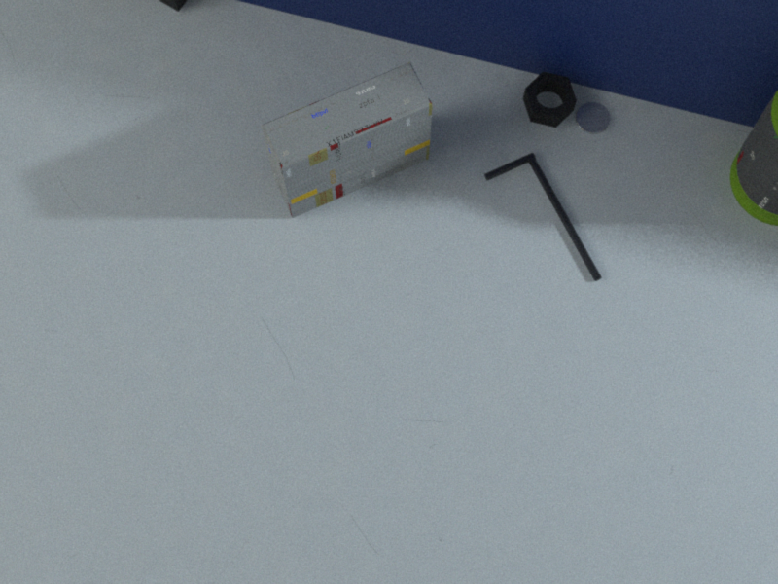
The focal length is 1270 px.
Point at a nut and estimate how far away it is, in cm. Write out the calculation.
Location: (550, 86)
Edge pixels: (524, 93), (574, 105)
Apparent span = √((574 - 524)² + (105 - 93)²) = 51 px
Real span ≈ 2.9 cm
Depth = focal length × real span / apparent span = 1270 × 2.9 / 51 = 72.2 cm
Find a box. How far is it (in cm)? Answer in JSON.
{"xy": [349, 139], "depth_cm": 63.8}
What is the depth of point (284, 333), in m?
0.681
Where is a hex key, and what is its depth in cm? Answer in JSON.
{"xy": [554, 203], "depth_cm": 69.9}
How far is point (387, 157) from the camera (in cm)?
68.1
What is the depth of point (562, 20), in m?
0.665
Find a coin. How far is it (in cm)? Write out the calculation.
Location: (592, 118)
Edge pixels: (576, 118), (610, 118)
Apparent span = 610 - 576 = 34 px
Real span ≈ 1.9 cm
Depth = focal length × real span / apparent span = 1270 × 1.9 / 34 = 71.0 cm
